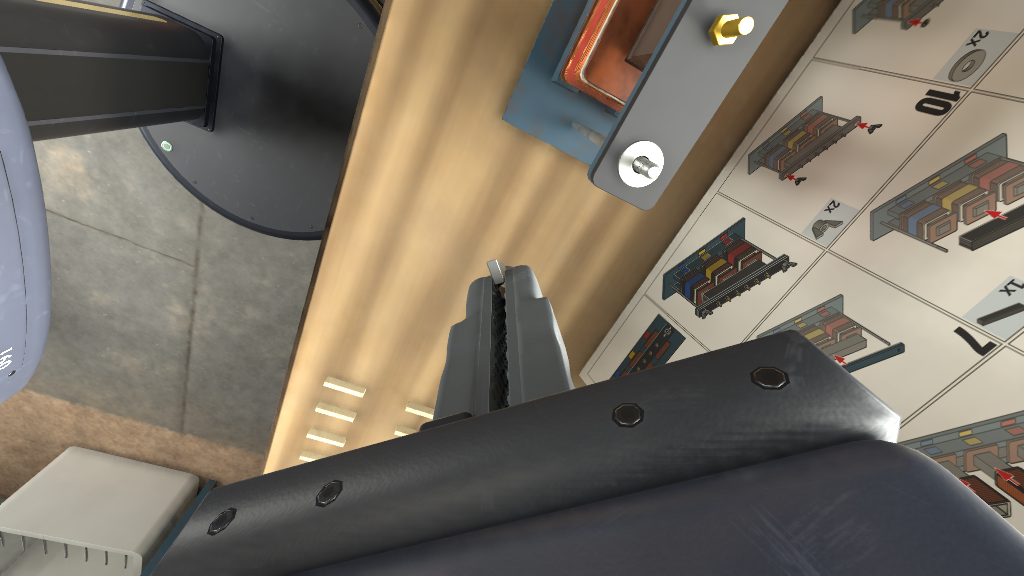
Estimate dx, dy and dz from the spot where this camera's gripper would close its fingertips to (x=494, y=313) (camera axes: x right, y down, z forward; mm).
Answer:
(-4, 6, -26)

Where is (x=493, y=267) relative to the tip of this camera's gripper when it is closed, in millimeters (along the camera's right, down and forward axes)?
(-5, -10, -13)

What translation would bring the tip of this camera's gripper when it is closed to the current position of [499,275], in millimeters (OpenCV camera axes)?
(-3, -7, -11)

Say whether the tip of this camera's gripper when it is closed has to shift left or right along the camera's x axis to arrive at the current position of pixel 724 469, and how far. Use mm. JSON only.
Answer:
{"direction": "right", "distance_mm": 29}

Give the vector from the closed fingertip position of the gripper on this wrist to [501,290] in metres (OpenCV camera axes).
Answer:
(-0.002, -0.001, 0.007)

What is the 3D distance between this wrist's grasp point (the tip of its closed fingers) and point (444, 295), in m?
0.211

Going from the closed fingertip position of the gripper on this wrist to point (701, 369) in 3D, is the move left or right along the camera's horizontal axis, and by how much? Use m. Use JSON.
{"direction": "right", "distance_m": 0.032}

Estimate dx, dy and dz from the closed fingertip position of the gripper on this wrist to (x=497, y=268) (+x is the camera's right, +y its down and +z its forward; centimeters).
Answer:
(-0.3, -0.9, -1.3)

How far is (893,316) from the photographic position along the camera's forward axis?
0.223m

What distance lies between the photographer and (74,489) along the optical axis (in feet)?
4.818

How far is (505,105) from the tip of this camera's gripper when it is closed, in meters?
0.187

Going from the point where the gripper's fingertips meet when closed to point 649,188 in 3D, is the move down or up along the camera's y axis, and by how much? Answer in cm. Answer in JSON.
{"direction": "up", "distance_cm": 4.3}

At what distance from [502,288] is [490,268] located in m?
0.024

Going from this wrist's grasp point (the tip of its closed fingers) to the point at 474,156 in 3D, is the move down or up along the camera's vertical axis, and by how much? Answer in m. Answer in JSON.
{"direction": "up", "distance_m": 0.103}

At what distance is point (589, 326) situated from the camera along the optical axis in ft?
1.244

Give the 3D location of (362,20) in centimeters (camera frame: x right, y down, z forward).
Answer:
(-28.1, -50.2, 73.6)

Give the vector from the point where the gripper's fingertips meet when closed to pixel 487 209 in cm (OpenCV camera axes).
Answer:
(-1.8, -6.6, 16.6)

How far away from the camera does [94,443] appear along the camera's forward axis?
62.34 inches
